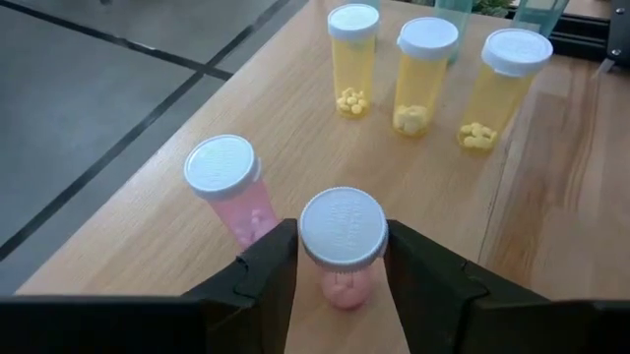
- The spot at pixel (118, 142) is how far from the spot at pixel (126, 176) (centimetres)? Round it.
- 25cm
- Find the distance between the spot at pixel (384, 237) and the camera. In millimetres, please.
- 93mm
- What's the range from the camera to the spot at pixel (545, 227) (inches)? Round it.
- 12in
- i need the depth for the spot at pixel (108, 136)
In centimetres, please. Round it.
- 167cm
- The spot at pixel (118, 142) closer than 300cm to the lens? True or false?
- True
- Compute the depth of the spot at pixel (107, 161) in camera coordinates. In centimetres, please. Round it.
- 156cm
